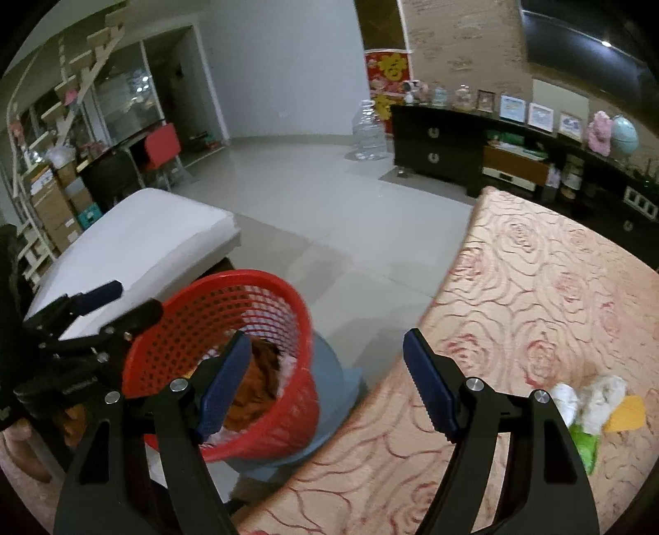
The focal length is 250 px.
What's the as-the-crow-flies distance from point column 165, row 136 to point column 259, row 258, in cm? Best guess: 173.2 cm.
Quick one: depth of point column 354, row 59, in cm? Point column 354, row 59 sits about 136.4 cm away.
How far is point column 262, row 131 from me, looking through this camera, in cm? 256.9 cm.
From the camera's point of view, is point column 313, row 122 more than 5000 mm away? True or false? false
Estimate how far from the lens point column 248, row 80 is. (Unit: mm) It's 2115 mm away.
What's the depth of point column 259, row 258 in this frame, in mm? 1051 mm from the camera.
